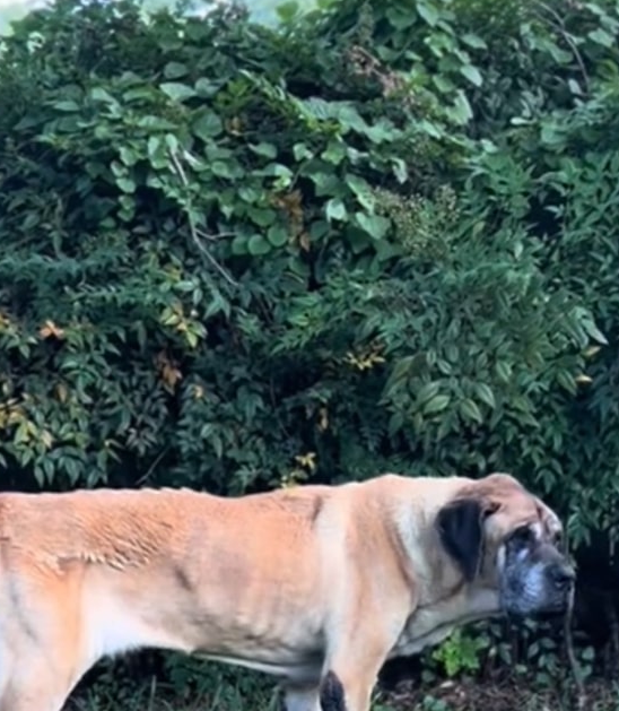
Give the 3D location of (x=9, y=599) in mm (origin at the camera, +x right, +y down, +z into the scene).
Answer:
(-974, 793, 5048)

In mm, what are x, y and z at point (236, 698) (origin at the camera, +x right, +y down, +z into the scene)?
(-336, 1577, 7152)

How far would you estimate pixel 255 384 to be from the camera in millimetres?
7193

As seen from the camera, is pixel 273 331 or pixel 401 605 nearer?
pixel 401 605

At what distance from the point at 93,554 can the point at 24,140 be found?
285cm

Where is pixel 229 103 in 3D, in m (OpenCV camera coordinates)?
(-0.37, -1.18, 7.37)

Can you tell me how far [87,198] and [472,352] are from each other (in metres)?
1.96

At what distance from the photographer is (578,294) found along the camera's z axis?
23.1ft

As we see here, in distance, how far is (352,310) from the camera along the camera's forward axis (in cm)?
681

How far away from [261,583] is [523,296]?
72.6 inches

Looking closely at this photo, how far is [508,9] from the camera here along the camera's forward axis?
8.23 m

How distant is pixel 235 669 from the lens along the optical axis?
740cm

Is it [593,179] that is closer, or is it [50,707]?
[50,707]

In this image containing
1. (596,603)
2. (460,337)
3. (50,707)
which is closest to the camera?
(50,707)

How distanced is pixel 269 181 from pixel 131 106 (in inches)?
28.6

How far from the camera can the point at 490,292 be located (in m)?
6.59

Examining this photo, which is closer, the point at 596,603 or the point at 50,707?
the point at 50,707

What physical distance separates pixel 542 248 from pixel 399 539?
1.98 meters

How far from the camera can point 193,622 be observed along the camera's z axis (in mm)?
5427

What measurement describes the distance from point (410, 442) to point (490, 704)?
136 cm

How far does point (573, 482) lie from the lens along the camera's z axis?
718 cm

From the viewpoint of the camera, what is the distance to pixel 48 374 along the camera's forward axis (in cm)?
702

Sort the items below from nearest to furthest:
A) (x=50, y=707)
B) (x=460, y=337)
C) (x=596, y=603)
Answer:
(x=50, y=707) → (x=460, y=337) → (x=596, y=603)
